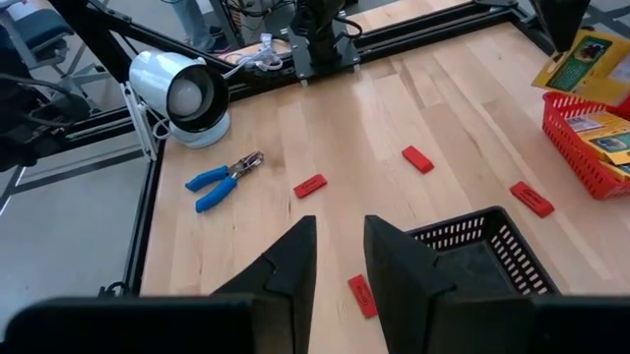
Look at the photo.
<question>Sliding the black basket at pixel (484,229) straight sideways out of the frame, which way is the longer trip, left or right?
A) left
B) right</question>
<answer>A</answer>
<question>Which way, right or left, should the robot turn its wrist to bring the black basket at pixel (484,229) to the middle of the picture?
A) left
B) right</question>
<answer>B</answer>
<question>Quick one, camera's view: which side of the red eraser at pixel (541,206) is farther from the gripper, left or right?
A) left
B) right</question>
<answer>B</answer>
